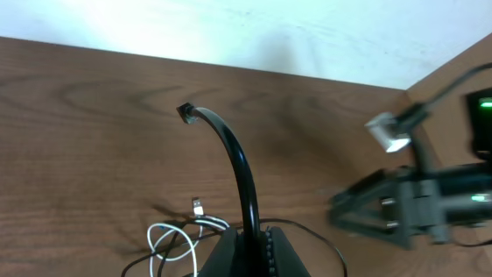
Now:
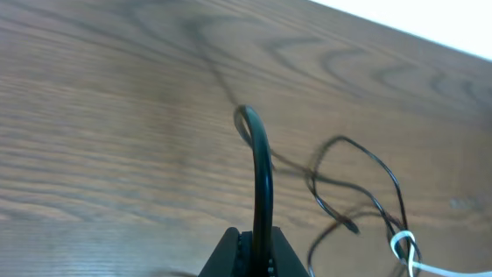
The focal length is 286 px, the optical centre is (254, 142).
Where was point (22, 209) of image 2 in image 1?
out of view
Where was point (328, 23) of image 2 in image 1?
[186, 73]
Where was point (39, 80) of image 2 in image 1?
out of view
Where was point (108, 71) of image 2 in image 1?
out of view
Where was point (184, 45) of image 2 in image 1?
[53, 109]
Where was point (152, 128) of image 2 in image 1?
[28, 182]
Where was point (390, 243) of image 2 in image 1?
hidden
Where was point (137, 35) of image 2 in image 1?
[5, 108]
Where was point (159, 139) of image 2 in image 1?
[37, 190]
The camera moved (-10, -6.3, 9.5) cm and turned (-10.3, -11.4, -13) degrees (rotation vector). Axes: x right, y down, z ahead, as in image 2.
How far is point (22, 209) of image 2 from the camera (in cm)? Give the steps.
Match in image 1: out of view, so can't triangulate
Depth by eye ≈ 27.7 cm
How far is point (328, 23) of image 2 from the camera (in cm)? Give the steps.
Match in image 1: (186, 73)
Lens distortion: small
With the camera's turn undone = (186, 73) rotated by (10.3, 11.4, 13) degrees = (265, 10)
Parallax in x = 265 - 328 = -63 px
Pixels from centre = 265 - 254 = 11 px
Depth = (focal length × move right - pixels from centre × move ahead) / parallax = (286 × (-10) - 11 × 9.5) / (-63) = (-2860 - 104.5) / (-63) = -2964.5 / (-63) = 47.1 cm
